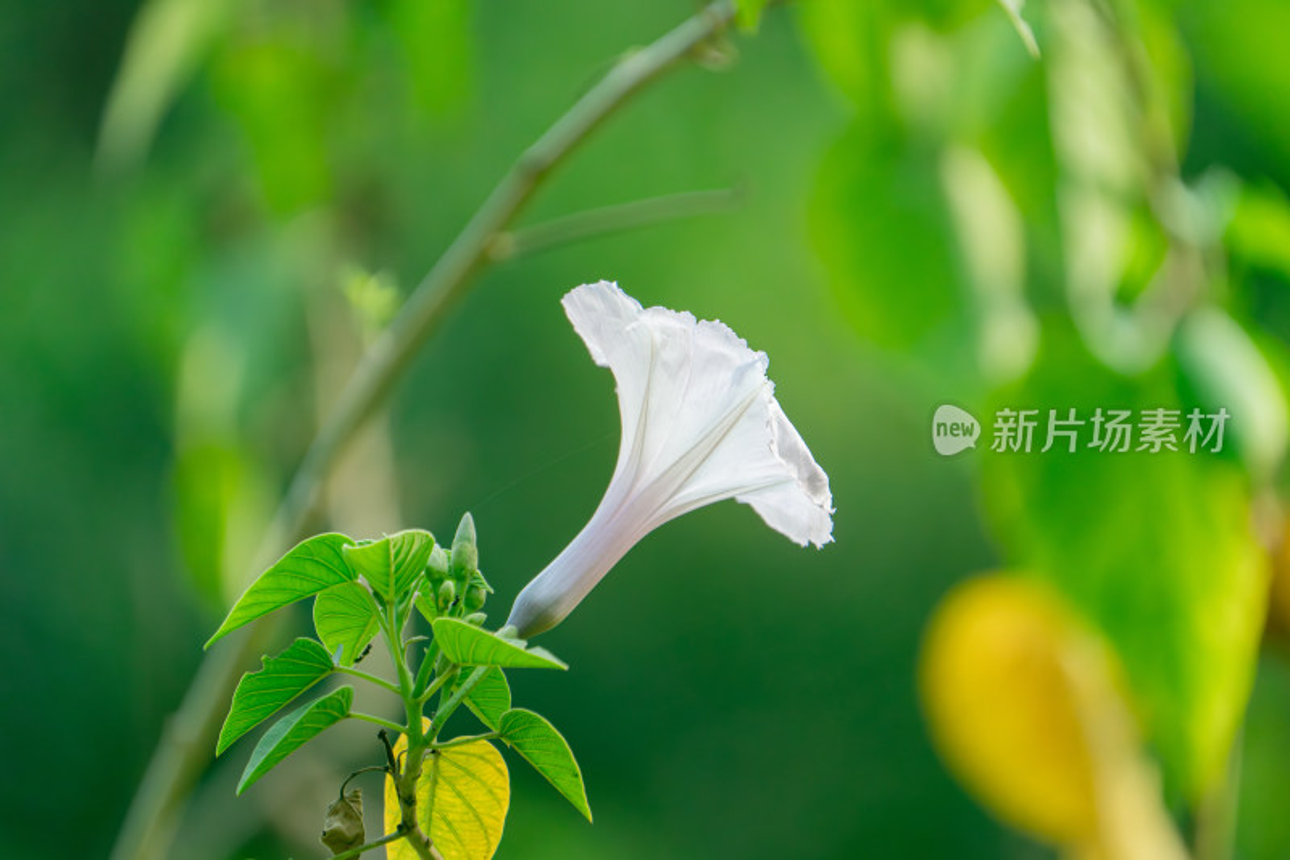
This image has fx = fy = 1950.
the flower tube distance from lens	38.9 cm
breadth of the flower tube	6.9 cm
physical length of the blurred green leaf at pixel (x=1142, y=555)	14.3 cm
